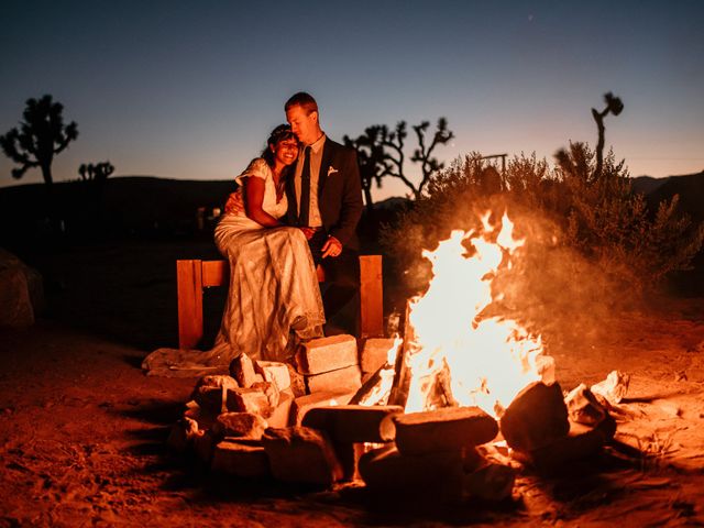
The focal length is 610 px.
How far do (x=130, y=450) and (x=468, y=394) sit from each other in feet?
7.25

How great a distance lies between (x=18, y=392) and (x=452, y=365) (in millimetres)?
3518

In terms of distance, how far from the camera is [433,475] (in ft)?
10.4

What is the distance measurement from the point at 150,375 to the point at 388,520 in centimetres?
339

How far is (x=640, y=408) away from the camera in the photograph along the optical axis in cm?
428

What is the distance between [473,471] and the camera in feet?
10.8

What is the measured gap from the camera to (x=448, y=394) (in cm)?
396

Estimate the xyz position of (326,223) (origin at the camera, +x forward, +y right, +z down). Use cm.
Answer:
(635, -27, -42)

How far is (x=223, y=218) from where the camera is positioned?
623cm

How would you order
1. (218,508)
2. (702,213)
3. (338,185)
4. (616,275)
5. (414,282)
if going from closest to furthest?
(218,508) → (338,185) → (616,275) → (414,282) → (702,213)

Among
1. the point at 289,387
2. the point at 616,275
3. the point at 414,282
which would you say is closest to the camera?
the point at 289,387

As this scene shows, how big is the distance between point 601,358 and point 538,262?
8.73 feet

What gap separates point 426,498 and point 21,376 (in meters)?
4.07

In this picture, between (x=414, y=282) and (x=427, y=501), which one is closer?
(x=427, y=501)

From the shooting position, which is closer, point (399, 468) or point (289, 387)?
point (399, 468)

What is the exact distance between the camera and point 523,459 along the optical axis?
11.5ft

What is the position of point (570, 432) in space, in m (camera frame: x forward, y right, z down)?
(3.43, 1.22, 0.95)

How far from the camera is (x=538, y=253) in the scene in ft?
27.9

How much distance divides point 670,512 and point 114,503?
266 cm

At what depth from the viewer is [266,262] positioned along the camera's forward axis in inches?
233

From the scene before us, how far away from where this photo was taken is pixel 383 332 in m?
6.76

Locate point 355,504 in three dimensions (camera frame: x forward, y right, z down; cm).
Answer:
(308, 2, 121)

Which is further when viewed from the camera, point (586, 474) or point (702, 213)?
point (702, 213)
